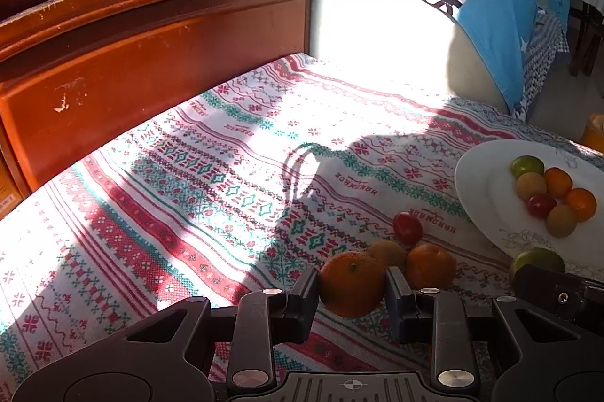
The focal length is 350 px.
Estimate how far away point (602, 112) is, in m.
1.49
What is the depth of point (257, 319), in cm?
8.5
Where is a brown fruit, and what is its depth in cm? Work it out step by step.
Position in the image: (352, 279)
Edge pixels: (351, 251), (351, 318)
Span in the image = 318 - 251 = 67 px
True span ≈ 2.8 cm
Distance from the camera = focal length · true span / span in the image = 350 · 2.8 / 67 = 14.6 cm
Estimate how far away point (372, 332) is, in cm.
19.0
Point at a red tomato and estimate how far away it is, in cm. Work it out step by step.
Position in the image: (406, 227)
Edge pixels: (393, 219), (421, 238)
Span in the image = √((421 - 393)² + (238 - 219)²) = 34 px
True span ≈ 2.4 cm
Distance from the camera = focal length · true span / span in the image = 350 · 2.4 / 34 = 24.7 cm
